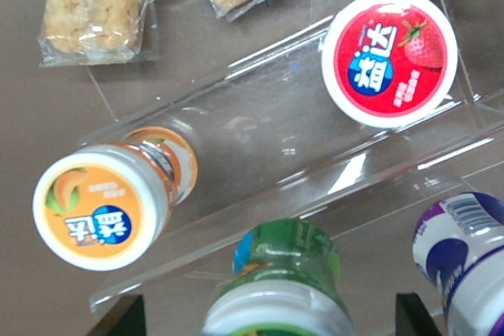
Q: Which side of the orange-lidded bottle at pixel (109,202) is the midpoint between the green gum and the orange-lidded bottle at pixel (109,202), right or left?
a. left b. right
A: b
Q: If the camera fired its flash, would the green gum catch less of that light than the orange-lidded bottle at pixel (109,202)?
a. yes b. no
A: b
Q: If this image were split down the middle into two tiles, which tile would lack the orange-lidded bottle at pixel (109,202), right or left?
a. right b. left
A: a
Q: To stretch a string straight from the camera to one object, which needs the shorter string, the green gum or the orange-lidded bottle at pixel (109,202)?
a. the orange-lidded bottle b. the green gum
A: b
